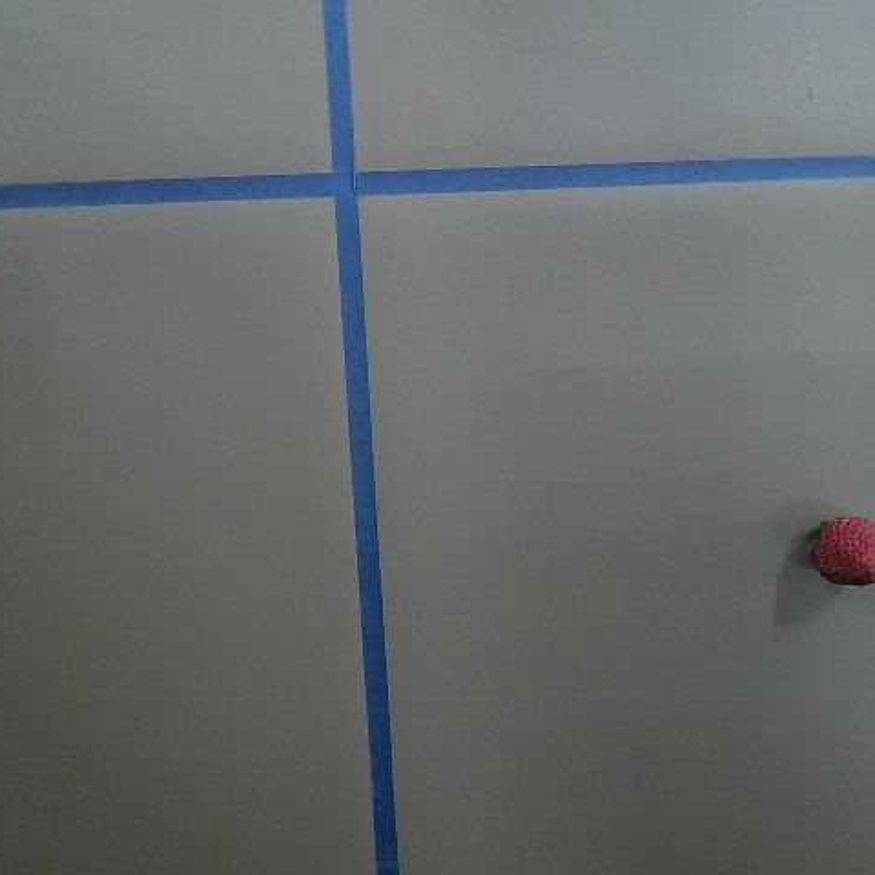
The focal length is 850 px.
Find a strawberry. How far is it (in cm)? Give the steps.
Location: (848, 551)
Edges: (850, 518), (850, 584)
Span in pixels = 584 - 518 = 66 px
Physical span ≈ 2.9 cm
Distance = focal length × physical span / span in pixels = 850 × 2.9 / 66 = 37.3 cm
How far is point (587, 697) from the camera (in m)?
0.379
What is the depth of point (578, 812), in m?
0.382
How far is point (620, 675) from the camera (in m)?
0.380
